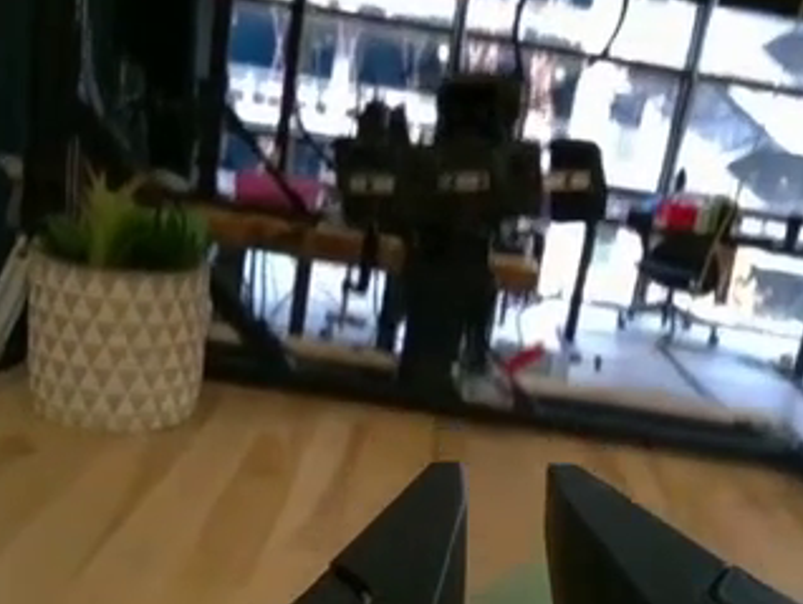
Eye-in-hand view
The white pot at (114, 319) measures 13 cm across.
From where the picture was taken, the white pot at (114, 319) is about 59 cm away.
